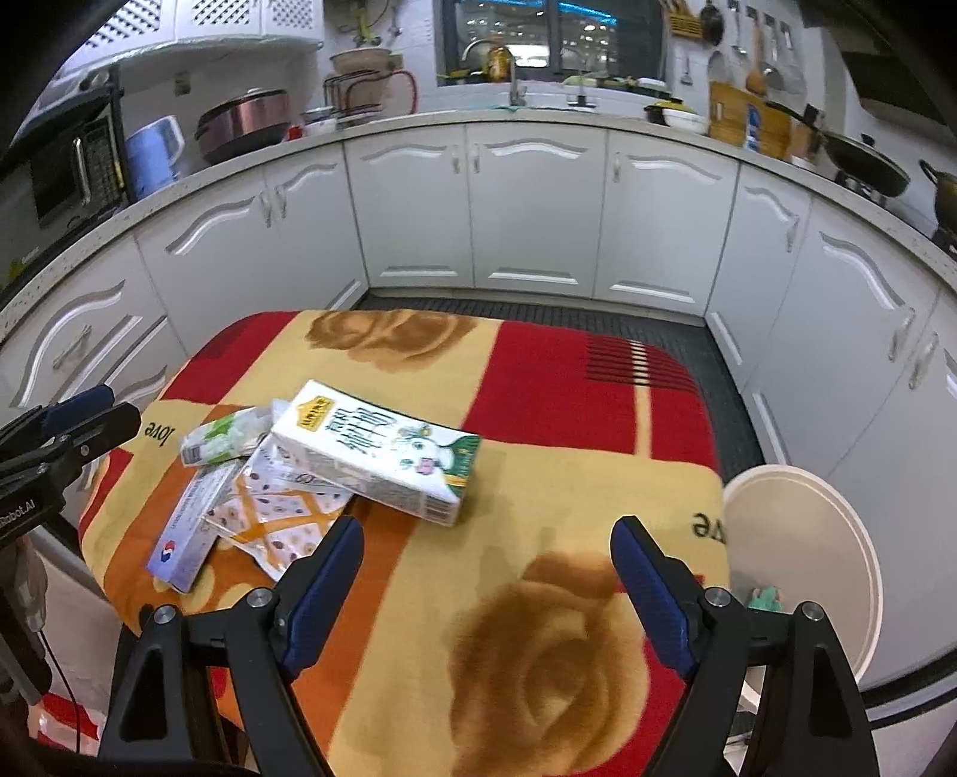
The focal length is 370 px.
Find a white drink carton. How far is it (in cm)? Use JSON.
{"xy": [377, 460], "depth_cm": 19.2}
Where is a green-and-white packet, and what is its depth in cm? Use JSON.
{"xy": [224, 437], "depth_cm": 22.3}
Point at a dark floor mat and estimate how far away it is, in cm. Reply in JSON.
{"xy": [658, 335], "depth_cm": 121.9}
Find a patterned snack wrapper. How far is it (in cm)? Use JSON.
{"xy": [281, 508], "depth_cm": 18.9}
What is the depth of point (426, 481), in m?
0.19
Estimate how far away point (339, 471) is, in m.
0.20
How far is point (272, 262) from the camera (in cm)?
84.3
